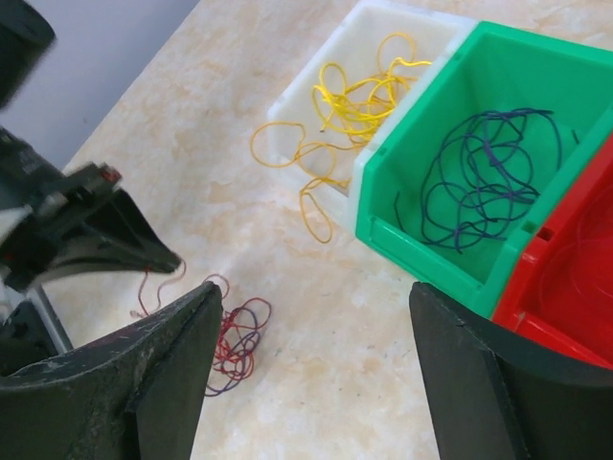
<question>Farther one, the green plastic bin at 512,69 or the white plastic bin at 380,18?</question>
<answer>white plastic bin</answer>
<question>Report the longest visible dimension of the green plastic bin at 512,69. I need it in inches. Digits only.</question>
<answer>7.2</answer>
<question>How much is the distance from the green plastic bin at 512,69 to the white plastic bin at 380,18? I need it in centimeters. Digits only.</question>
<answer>12.9</answer>
